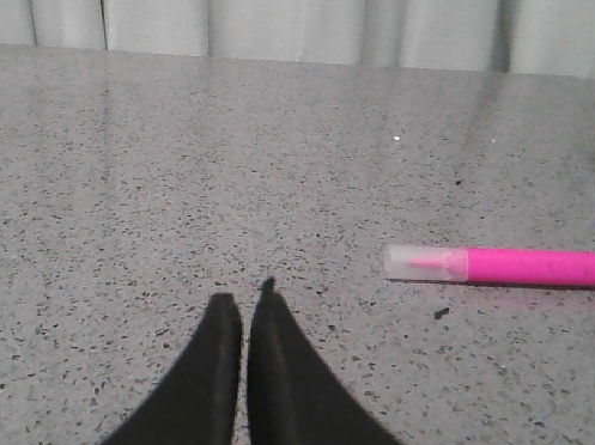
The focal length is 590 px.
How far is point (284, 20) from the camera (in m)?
0.600
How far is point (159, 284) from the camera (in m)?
0.260
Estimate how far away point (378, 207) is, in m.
0.333
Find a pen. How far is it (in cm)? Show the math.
Location: (406, 262)
Opposite edges: (506, 282), (507, 249)
Size in the image = sqrt((507 - 506)**2 + (282 - 249)**2) = 33 px
Real size ~ 1.5 cm
Depth = focal length * real size / size in the image = 590 * 1.5 / 33 = 26.8 cm
